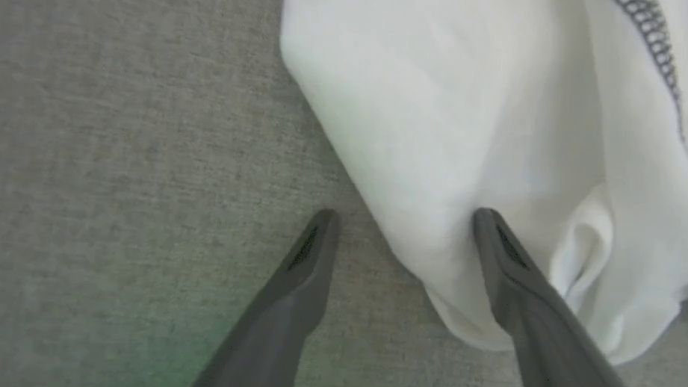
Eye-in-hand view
Prompt: Determine whether pixel [173, 150] is located at a distance greater than 20 cm from the camera. Reply YES or NO.
Response: NO

Prompt: I need to know: is pixel [193, 131] over 7 cm from the camera? Reply YES or NO.
Response: YES

Prompt: For this image, determine the depth of pixel [129, 48]. (in cm)
Response: 10.3 cm

